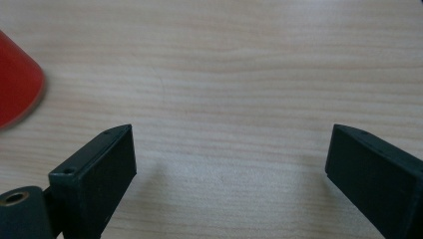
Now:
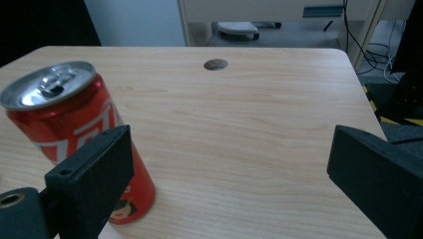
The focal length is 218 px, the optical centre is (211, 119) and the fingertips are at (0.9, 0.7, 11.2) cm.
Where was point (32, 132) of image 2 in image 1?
out of view
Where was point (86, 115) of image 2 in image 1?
out of view
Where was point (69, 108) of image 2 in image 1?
out of view
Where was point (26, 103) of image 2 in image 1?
out of view
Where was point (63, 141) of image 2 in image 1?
out of view
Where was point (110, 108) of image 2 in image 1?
out of view
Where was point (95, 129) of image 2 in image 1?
out of view
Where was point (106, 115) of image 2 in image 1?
out of view
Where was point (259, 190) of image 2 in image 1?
[219, 67]
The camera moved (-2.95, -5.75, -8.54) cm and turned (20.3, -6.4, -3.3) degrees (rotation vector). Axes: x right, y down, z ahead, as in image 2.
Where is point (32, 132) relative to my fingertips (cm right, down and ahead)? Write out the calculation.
Same point in image 1: out of view, so can't triangulate
Estimated depth ≈ 12.5 cm
Right of the camera = (x − centre x) × depth / focal length = (32 − 211) × 12.5 / 218 = -10.3 cm
Down from the camera = (y − centre y) × depth / focal length = (132 − 119) × 12.5 / 218 = 0.7 cm
Offset = (right, down, depth) − fingertips = (-10.3, 0.7, 12.5) − (0.9, 0.7, 11.2) = (-11.2, 0.0, 1.3) cm
Between the fingers? no
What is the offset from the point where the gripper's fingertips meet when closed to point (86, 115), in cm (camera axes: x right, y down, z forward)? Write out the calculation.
Same point in image 1: out of view, so can't triangulate
Estimated depth ≈ 13.1 cm
Right of the camera = (x − centre x) × depth / focal length = (86 − 211) × 13.1 / 218 = -7.5 cm
Down from the camera = (y − centre y) × depth / focal length = (115 − 119) × 13.1 / 218 = -0.2 cm
Offset = (right, down, depth) − fingertips = (-7.5, -0.2, 13.1) − (0.9, 0.7, 11.2) = (-8.4, -0.9, 1.9) cm
Between the fingers? no
